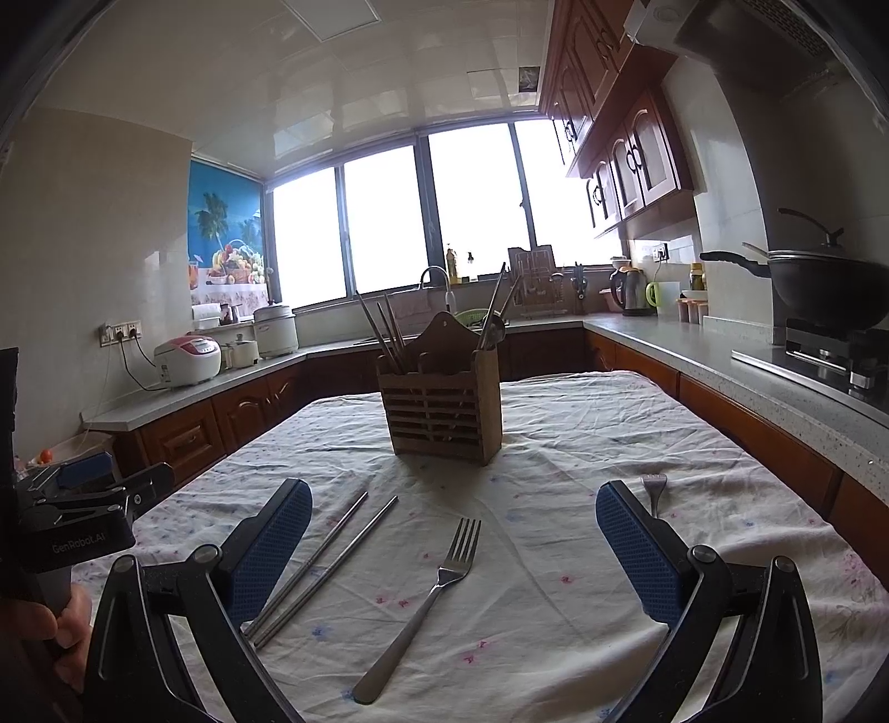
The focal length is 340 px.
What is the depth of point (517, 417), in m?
0.546
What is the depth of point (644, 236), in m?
1.684
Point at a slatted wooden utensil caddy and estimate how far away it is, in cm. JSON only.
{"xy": [443, 410], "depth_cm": 41.4}
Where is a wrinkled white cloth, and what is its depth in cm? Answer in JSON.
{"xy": [544, 633], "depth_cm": 16.2}
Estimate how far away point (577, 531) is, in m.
0.255
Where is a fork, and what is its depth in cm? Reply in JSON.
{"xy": [455, 568], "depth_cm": 23.7}
